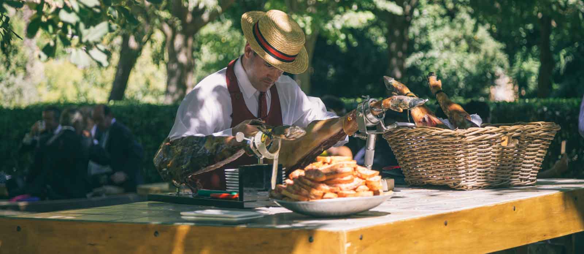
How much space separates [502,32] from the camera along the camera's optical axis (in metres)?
17.0

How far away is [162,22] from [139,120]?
2681mm

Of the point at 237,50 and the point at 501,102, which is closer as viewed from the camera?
the point at 501,102

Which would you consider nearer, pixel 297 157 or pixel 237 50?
pixel 297 157

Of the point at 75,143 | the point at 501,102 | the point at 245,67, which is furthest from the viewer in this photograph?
the point at 501,102

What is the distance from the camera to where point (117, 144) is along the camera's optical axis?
29.3ft

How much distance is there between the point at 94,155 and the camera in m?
8.76

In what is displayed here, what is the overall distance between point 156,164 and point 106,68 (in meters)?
1.58

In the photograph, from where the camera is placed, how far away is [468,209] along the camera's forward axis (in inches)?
111

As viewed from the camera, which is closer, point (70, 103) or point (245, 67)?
point (245, 67)

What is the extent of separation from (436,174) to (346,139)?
598 millimetres

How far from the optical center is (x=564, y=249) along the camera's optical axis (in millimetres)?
4441

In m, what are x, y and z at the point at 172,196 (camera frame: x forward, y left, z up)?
(3.28, 0.52, -0.30)

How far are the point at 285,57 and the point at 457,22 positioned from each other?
23.6m

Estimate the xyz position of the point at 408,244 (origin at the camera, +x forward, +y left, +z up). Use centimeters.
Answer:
(254, -39, -39)

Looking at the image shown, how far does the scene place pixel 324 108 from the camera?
3957 mm

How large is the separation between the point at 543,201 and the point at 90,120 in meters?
7.61

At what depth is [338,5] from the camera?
14078 millimetres

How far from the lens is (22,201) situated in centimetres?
806

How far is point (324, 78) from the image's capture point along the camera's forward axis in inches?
976

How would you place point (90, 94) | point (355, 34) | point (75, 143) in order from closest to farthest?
point (75, 143) < point (355, 34) < point (90, 94)

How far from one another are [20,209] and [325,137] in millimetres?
5408

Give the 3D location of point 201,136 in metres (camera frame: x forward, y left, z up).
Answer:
(3.10, 0.37, -0.04)
